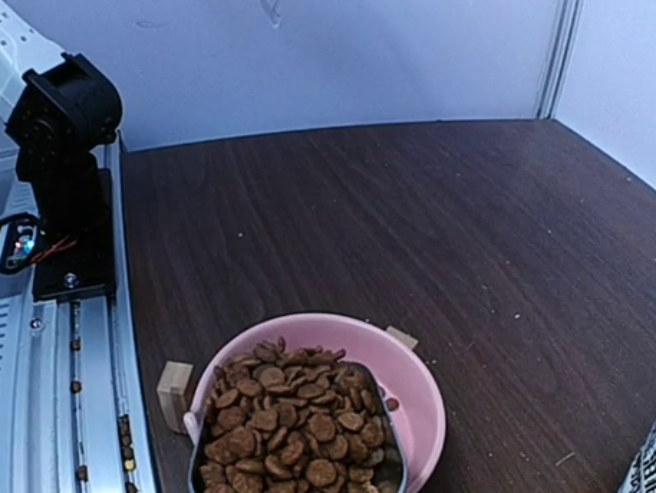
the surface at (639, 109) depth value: 25.3 in
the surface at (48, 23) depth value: 18.3 in
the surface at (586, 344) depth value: 14.0 in
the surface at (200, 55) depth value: 22.2 in
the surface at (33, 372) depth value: 11.0 in
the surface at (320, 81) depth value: 25.4 in
